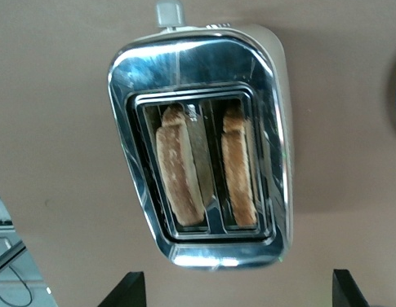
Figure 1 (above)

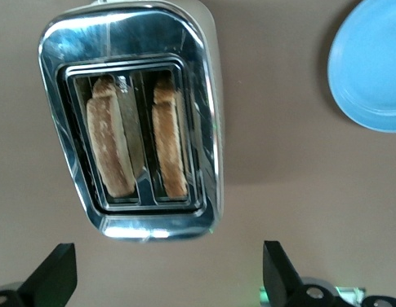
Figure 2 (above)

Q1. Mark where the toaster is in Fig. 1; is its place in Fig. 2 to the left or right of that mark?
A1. left

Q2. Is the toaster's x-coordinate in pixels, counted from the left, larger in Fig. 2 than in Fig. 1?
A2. no

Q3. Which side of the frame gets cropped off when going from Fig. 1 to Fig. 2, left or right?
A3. left

